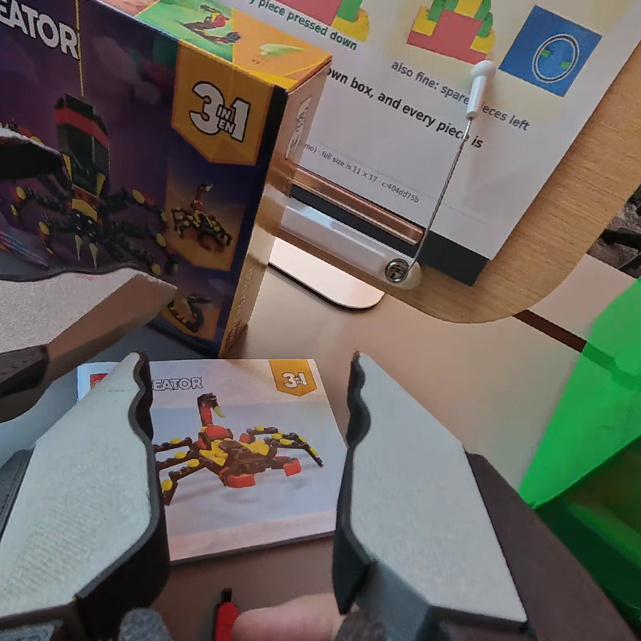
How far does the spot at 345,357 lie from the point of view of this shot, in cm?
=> About 27.7 cm.
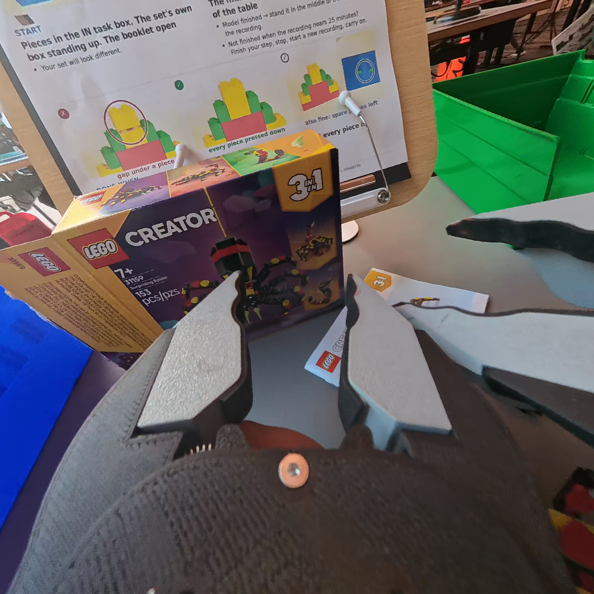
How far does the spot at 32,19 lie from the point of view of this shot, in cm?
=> About 16.9 cm.
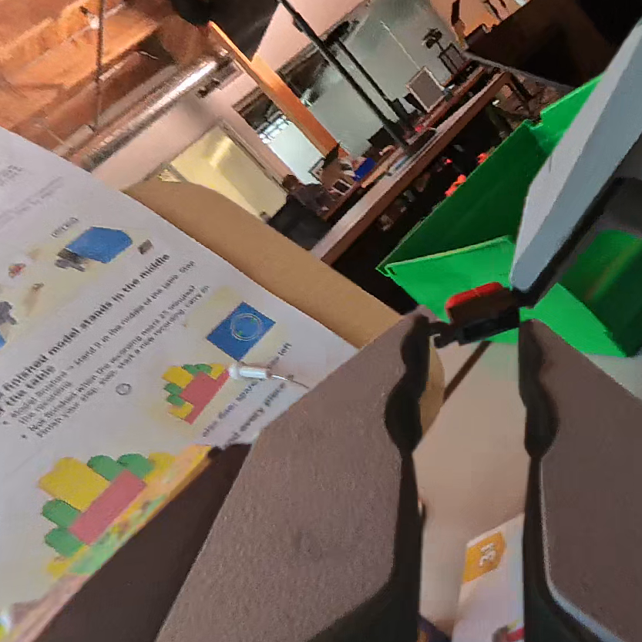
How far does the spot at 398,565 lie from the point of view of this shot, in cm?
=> About 7.2 cm.
